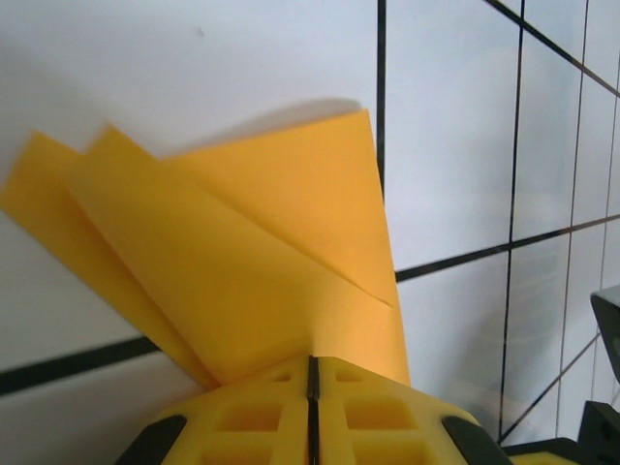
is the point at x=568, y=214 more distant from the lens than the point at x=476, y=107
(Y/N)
Y
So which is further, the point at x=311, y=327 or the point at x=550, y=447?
the point at x=550, y=447
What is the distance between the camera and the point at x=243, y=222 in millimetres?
81 mm
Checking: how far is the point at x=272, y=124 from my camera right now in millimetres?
85 mm
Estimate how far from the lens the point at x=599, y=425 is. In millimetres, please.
159 mm
